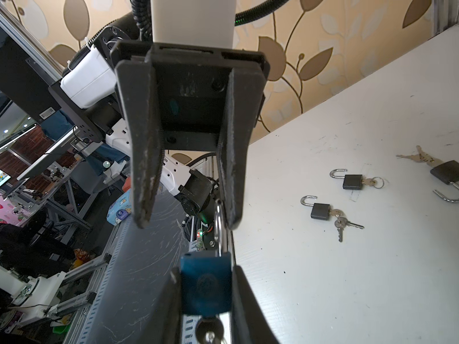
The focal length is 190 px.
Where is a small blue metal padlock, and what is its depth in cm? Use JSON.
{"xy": [204, 283], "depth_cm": 8.2}
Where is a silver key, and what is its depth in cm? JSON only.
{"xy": [209, 330], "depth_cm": 6.2}
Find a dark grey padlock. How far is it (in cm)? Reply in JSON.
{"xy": [321, 211], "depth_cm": 37.6}
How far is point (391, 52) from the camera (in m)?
0.600
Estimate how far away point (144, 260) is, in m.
0.605
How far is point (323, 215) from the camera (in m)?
0.368
